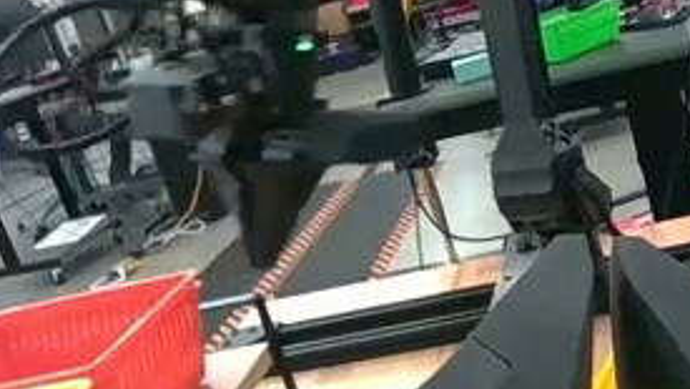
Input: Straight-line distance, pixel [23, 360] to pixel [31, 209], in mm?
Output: 4073mm
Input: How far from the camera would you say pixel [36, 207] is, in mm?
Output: 4441mm
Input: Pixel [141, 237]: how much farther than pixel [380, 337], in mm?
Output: 3317mm
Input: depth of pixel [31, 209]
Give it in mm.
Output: 4412mm
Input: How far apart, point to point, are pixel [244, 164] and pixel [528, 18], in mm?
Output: 315mm
